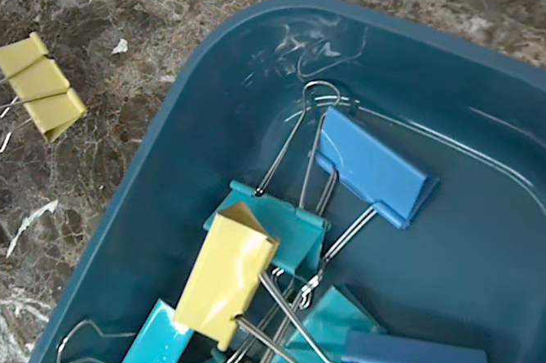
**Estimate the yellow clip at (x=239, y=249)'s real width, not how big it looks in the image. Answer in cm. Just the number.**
2.6

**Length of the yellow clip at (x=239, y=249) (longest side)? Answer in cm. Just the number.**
5.2

